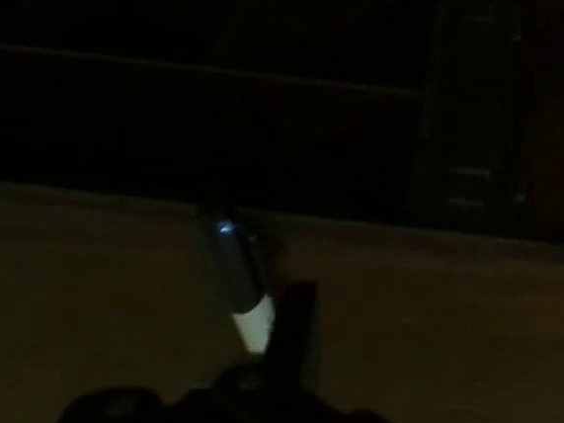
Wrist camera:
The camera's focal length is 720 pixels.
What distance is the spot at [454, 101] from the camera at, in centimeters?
around 35.4 centimeters
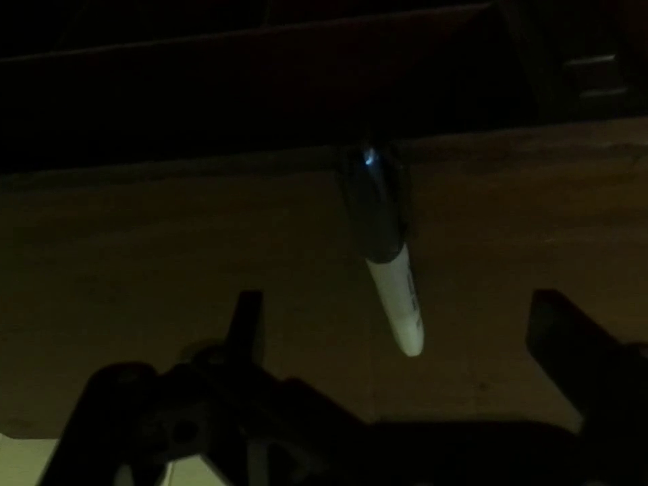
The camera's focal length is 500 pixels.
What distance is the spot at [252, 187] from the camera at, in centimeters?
around 17.4 centimeters
